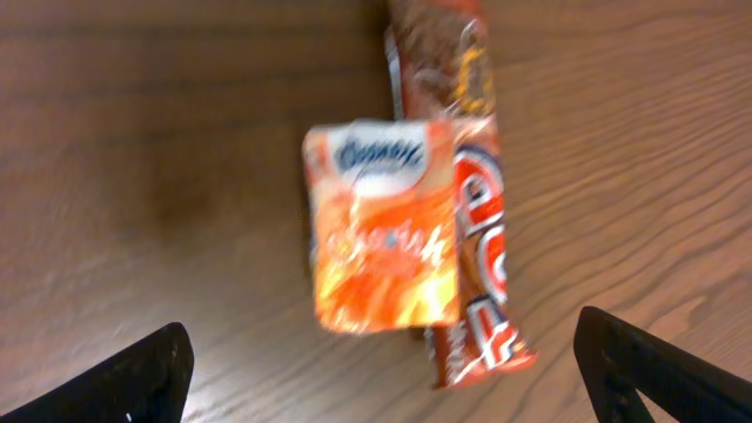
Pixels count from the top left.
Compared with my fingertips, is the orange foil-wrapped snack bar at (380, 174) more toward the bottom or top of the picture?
Top.
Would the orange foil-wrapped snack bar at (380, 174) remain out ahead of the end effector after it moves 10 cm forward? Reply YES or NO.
NO.
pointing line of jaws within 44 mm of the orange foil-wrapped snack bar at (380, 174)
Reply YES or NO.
YES.
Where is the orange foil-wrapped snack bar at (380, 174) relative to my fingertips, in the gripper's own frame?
Right 0.2 cm, up 2.9 cm, forward 4.8 cm.
